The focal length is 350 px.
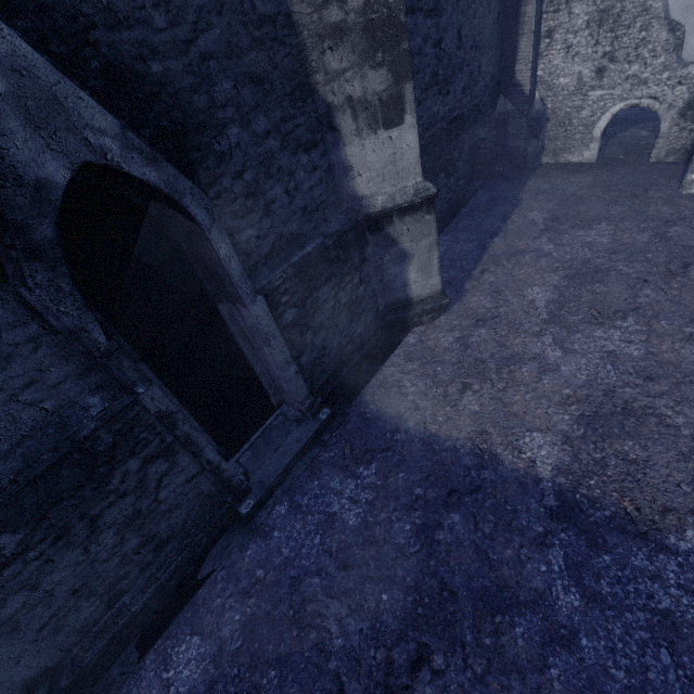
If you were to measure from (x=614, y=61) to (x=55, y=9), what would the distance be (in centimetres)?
1155

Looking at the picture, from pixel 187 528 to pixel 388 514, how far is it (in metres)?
2.49

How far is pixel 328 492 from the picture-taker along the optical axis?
470 centimetres

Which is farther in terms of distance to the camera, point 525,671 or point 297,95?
point 297,95

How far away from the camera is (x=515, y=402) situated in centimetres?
498

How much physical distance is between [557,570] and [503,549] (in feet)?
1.65

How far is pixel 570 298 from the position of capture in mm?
6234

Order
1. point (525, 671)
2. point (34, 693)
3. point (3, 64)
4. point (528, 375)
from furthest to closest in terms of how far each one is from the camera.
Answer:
point (528, 375) → point (34, 693) → point (525, 671) → point (3, 64)

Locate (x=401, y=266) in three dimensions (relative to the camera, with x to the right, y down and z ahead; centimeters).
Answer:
(95, -140, 601)

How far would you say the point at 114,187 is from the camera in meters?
3.28

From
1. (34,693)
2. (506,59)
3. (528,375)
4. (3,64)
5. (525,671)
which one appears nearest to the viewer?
(3,64)

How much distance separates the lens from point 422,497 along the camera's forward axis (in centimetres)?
434

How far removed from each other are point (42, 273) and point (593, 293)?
7.60 metres

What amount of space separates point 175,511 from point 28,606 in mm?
1337

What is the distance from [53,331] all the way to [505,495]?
4918 mm

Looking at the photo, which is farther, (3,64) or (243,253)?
(243,253)

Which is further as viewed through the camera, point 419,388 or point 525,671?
point 419,388

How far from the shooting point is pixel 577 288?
251 inches

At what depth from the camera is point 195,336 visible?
14.1 feet

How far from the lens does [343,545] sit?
4.16 metres

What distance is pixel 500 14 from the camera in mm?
8703

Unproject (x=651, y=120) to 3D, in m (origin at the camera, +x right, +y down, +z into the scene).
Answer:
(9.83, -7.31, 11.22)

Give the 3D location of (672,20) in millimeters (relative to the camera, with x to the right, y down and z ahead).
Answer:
(7395, -7420, 7875)
